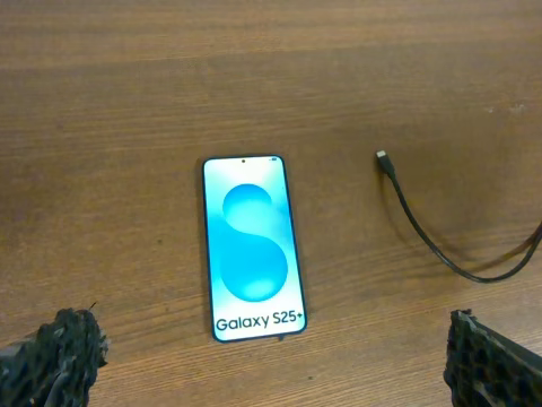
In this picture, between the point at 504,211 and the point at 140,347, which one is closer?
the point at 140,347

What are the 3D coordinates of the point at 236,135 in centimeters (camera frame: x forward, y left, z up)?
(35.9, 3.3, 6.7)

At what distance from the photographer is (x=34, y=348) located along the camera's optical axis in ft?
0.24

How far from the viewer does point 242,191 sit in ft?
1.08

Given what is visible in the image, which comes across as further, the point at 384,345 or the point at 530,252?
the point at 530,252

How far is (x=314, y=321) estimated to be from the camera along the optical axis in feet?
0.99

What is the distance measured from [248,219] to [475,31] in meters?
0.39

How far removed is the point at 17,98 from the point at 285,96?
0.26 metres

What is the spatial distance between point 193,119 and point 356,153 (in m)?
0.16

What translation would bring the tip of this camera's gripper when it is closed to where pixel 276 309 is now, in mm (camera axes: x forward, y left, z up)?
(200, -3, -51)

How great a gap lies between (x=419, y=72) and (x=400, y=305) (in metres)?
0.27

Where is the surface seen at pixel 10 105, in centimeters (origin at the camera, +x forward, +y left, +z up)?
(34.3, 24.1, 9.1)

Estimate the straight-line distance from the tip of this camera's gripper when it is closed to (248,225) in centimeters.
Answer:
22.5

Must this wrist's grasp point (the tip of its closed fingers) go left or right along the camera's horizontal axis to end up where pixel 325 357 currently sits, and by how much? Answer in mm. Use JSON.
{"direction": "right", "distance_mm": 43}

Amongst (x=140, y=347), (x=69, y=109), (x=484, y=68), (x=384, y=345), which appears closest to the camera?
(x=140, y=347)

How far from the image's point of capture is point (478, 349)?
82 millimetres

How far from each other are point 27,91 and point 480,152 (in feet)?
1.51

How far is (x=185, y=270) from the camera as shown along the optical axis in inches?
12.06

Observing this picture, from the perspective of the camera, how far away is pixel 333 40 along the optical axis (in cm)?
42.1

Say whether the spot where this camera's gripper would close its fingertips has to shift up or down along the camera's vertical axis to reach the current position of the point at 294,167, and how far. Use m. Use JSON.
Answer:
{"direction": "up", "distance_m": 0.068}

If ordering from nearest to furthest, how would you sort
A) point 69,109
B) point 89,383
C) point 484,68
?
point 89,383, point 69,109, point 484,68

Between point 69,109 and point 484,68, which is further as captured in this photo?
point 484,68

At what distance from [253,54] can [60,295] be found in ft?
0.97

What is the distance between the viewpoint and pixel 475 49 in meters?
0.45

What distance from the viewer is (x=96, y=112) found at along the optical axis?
1.151 ft

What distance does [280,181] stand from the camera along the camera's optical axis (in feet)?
1.10

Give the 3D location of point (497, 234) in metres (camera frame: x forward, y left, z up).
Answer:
(0.353, -0.223, -0.031)
